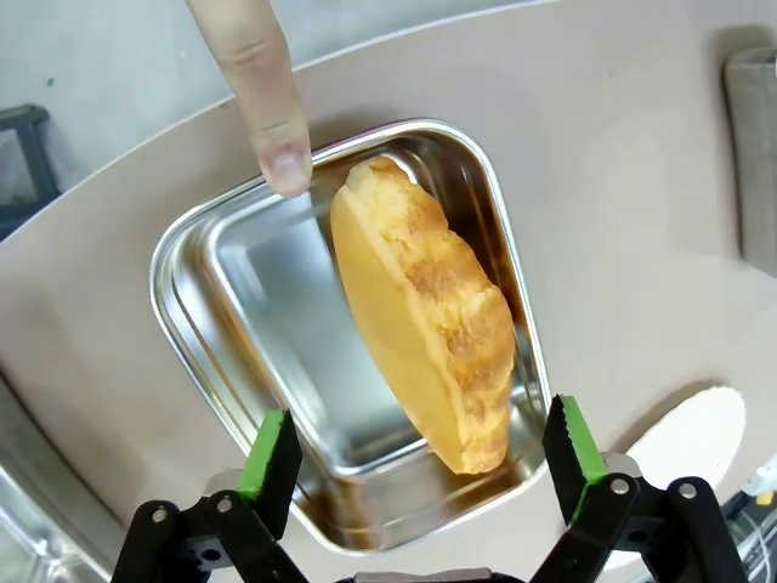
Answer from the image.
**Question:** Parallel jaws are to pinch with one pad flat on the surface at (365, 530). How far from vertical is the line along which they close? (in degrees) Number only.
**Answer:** 77

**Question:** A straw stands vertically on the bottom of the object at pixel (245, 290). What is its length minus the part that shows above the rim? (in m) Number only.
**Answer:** 0.051

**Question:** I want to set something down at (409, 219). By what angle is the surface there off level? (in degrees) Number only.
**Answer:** 19

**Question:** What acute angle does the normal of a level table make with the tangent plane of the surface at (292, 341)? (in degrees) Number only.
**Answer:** 88

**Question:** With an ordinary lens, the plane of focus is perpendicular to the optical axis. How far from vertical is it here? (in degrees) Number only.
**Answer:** 67

